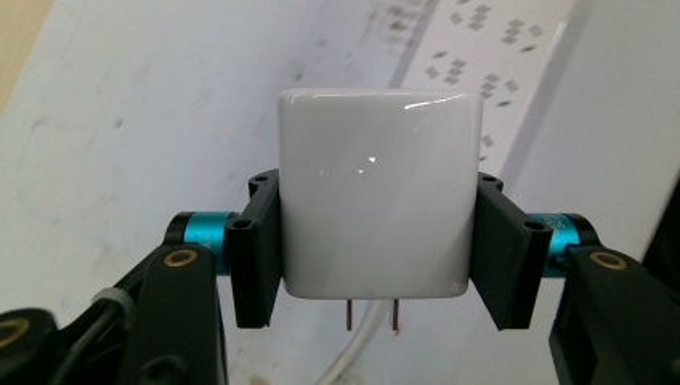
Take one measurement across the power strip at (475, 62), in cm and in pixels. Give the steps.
Actual span ≈ 8.7 cm
Opposite edges: (420, 39), (537, 89)
Apparent span = √((537 - 420)² + (89 - 39)²) = 127 px
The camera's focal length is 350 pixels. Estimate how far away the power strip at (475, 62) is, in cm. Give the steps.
Depth = focal length × actual span / apparent span = 350 × 8.7 / 127 = 24.0 cm
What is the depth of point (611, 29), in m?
0.269
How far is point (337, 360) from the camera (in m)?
0.259
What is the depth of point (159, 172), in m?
0.271
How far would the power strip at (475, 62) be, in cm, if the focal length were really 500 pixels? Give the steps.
Depth = focal length × actual span / apparent span = 500 × 8.7 / 127 = 34.3 cm
